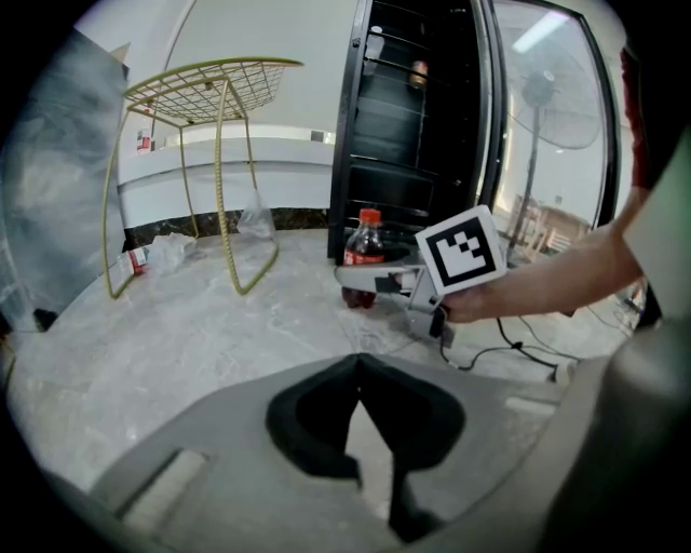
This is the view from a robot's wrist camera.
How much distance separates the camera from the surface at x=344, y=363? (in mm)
approx. 90mm
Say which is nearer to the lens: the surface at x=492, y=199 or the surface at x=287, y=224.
the surface at x=492, y=199
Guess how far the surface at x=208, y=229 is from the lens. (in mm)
approx. 553mm
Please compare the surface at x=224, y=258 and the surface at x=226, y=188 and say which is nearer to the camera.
the surface at x=224, y=258
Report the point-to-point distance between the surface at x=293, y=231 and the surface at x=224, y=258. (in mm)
approx. 350mm
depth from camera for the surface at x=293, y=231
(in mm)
approx. 699mm
